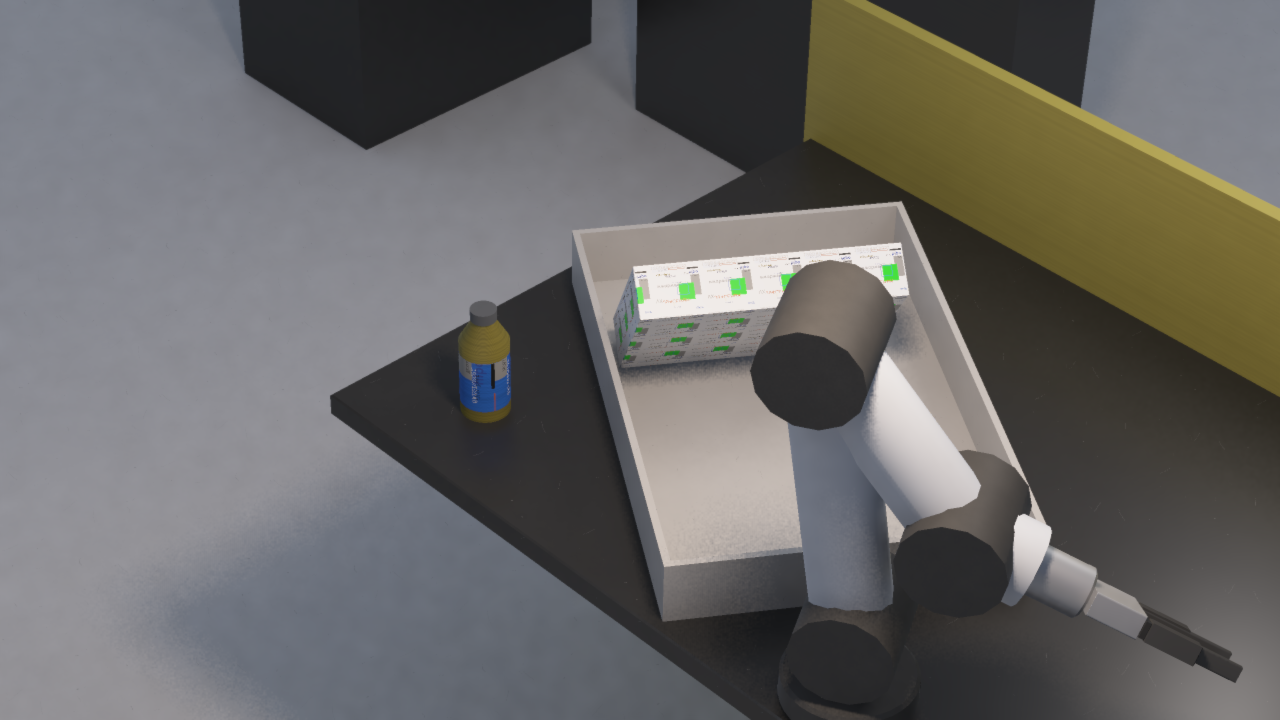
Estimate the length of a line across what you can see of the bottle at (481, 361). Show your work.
Physical size ~ 5.5 cm
Edge pixels: (459, 362), (509, 361)
Size in pixels = sqrt((509 - 459)**2 + (362 - 361)**2) = 50 px
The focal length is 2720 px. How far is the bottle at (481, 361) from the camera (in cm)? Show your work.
Distance = focal length * physical size / size in pixels = 2720 * 5.5 / 50 = 299.2 cm
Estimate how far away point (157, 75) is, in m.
4.940
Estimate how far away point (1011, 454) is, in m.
2.887
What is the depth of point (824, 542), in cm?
254.0
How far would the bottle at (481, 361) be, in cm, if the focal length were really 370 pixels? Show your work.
Distance = focal length * physical size / size in pixels = 370 * 5.5 / 50 = 40.7 cm
